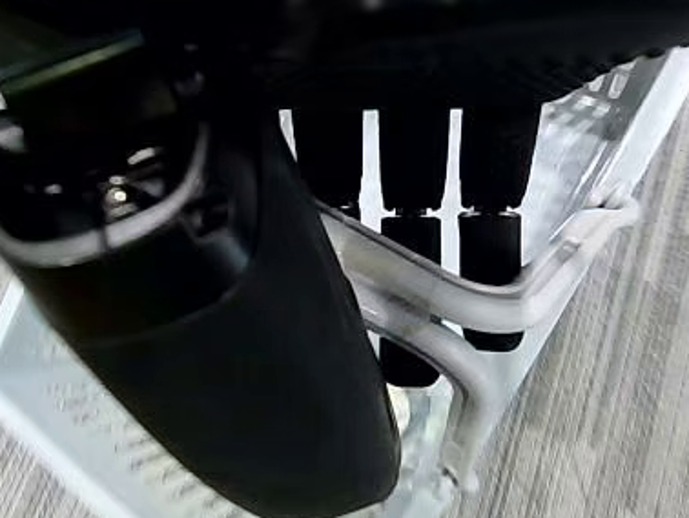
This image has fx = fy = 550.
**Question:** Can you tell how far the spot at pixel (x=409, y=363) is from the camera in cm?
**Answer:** 12.0

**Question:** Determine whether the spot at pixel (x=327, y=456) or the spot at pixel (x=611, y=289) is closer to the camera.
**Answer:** spot at pixel (x=327, y=456)

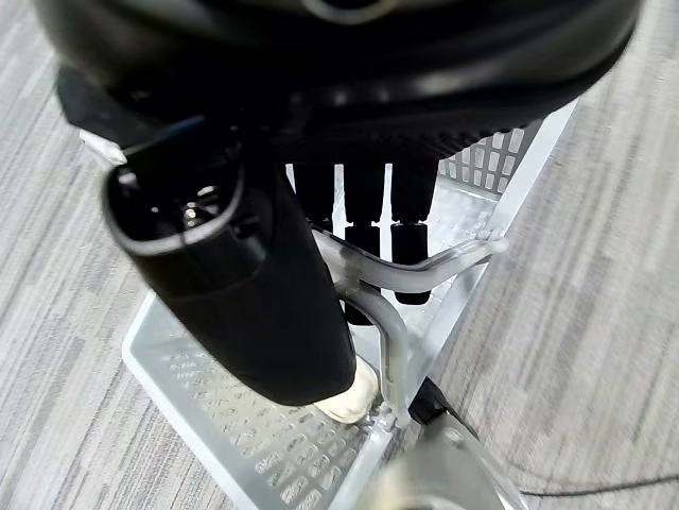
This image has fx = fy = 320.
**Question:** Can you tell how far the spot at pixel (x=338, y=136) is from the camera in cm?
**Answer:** 6.6

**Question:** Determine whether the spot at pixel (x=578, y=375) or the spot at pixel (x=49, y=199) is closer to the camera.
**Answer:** spot at pixel (x=578, y=375)

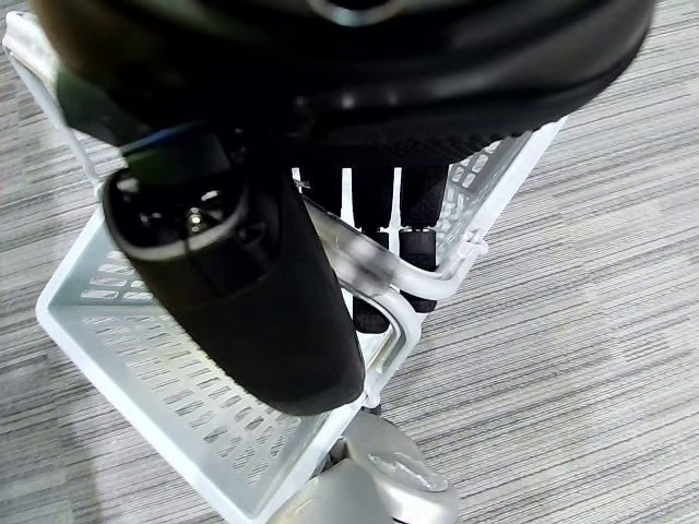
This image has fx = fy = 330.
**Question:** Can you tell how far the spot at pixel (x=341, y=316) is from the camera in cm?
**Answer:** 7.0

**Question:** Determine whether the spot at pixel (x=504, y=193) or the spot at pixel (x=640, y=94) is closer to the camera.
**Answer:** spot at pixel (x=504, y=193)

